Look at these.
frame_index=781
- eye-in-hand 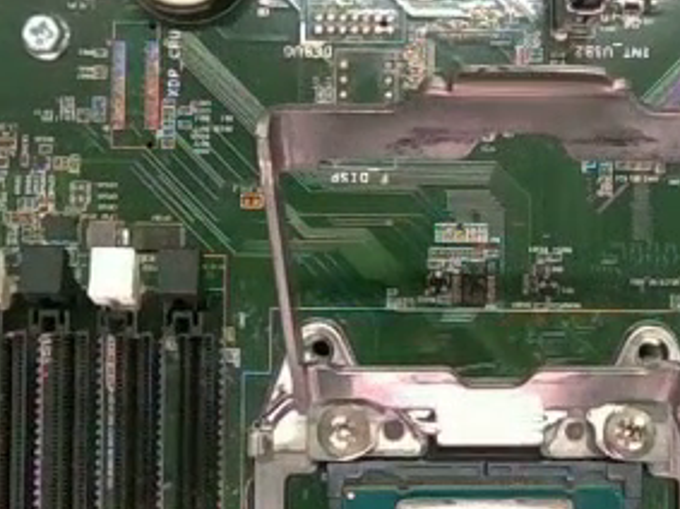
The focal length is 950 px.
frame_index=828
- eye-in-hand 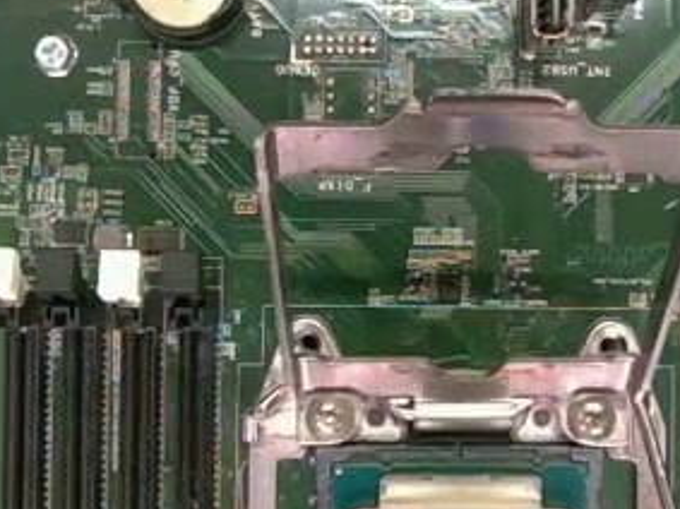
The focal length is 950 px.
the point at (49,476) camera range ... 176 mm.
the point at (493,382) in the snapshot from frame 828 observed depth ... 170 mm.
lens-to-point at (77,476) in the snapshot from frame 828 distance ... 176 mm.
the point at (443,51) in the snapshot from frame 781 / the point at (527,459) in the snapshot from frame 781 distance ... 70 mm.
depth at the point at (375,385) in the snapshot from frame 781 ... 157 mm.
